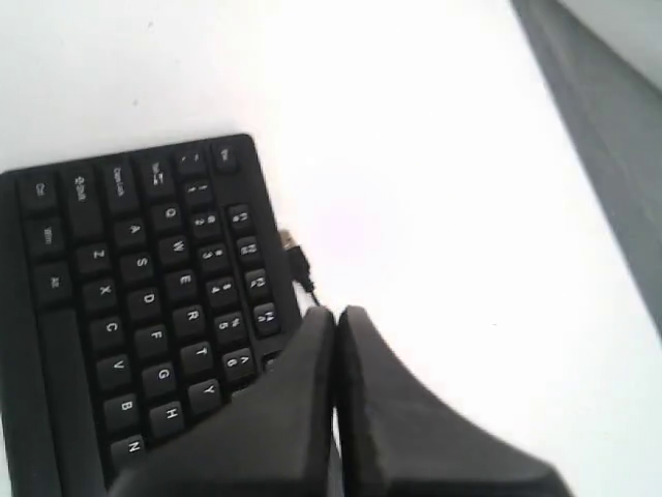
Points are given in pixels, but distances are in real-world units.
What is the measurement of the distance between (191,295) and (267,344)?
0.046m

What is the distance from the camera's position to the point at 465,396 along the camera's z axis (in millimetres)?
311

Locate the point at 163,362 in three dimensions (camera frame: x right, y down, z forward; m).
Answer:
(-0.081, 0.066, 0.250)

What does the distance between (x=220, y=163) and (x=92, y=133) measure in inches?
3.06

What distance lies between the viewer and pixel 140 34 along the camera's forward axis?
323 mm

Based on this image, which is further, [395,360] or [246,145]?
[246,145]

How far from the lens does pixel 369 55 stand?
367 millimetres

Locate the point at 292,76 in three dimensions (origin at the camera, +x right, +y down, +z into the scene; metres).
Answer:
(-0.025, -0.103, 0.344)

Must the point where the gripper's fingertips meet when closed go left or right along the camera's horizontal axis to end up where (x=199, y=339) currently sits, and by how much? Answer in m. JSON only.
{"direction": "left", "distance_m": 0.067}

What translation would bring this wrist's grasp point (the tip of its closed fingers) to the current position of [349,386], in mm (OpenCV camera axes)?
(2, -7, -33)

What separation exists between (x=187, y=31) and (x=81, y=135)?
0.098m

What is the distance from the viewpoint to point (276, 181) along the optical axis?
319 millimetres

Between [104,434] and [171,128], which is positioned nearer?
[104,434]

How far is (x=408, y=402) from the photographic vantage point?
7.5cm

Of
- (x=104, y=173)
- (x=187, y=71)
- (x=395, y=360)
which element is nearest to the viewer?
(x=395, y=360)

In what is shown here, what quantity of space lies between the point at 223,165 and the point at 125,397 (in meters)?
0.129

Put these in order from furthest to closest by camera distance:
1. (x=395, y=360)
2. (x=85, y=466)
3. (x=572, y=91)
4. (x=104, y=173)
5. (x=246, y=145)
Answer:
(x=572, y=91) > (x=246, y=145) > (x=104, y=173) > (x=85, y=466) > (x=395, y=360)

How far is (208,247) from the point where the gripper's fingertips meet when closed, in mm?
167

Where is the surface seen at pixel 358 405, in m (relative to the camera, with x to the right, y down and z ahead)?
(0.004, 0.026, 0.076)

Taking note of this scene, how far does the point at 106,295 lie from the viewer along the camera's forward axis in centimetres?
25.2

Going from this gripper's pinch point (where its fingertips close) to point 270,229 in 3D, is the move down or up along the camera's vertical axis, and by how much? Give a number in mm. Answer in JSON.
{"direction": "up", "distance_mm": 33}

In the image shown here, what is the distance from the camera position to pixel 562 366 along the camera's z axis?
337 mm

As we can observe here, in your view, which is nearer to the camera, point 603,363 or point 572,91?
point 603,363

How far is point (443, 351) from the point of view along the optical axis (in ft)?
1.033

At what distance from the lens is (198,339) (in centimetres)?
25.7

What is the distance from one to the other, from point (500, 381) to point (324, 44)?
25.4 centimetres
